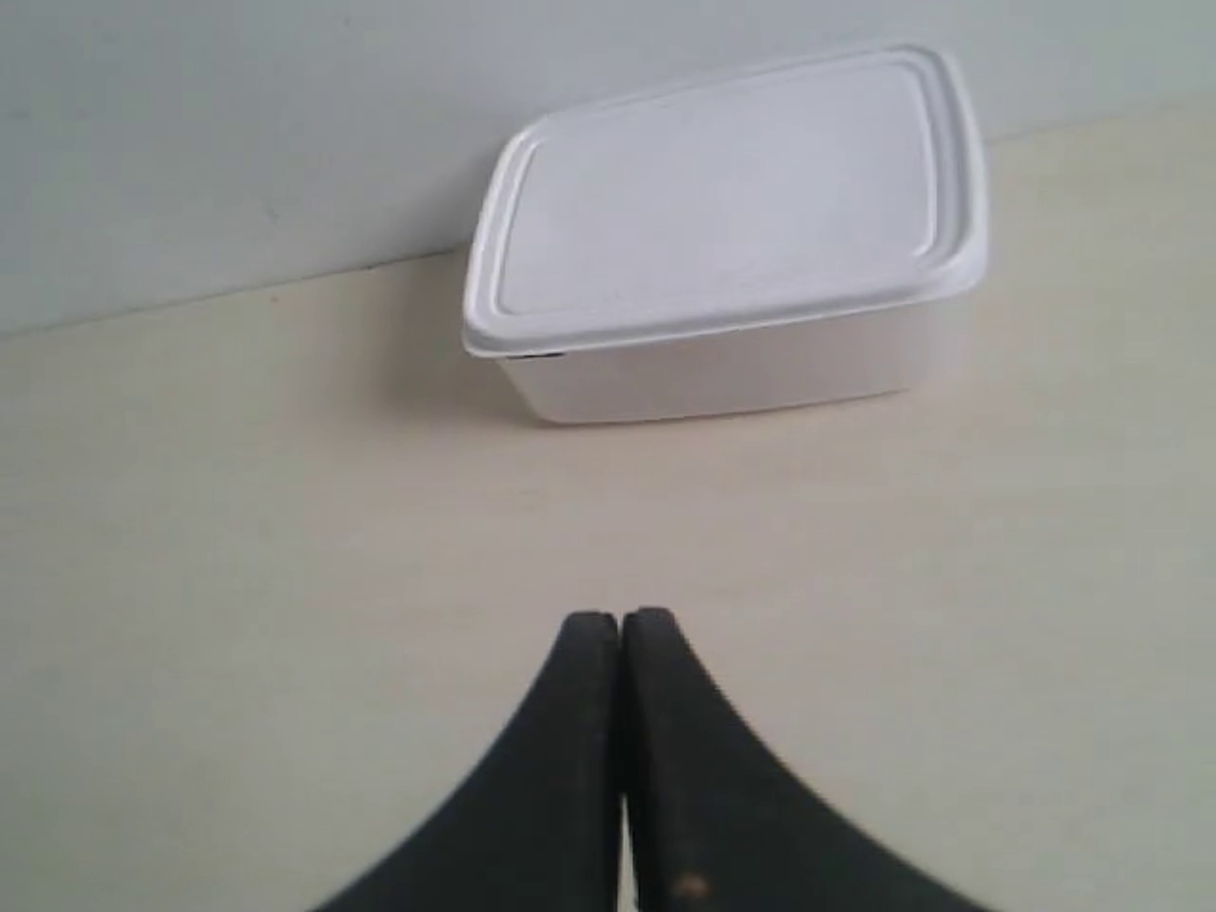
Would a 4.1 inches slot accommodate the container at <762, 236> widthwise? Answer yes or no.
no
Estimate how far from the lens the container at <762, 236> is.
12.9 inches
